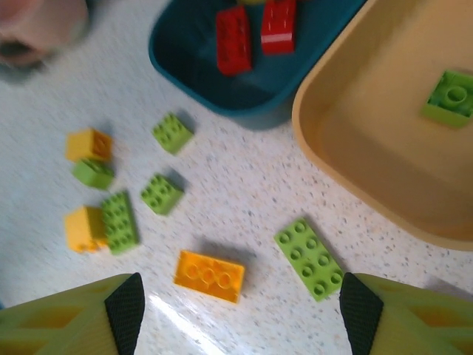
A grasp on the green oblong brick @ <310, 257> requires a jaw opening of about 32 mm.
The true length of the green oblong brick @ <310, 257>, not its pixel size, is 64 mm.
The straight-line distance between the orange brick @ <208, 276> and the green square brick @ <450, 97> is 241 mm.
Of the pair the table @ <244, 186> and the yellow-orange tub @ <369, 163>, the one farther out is the table.
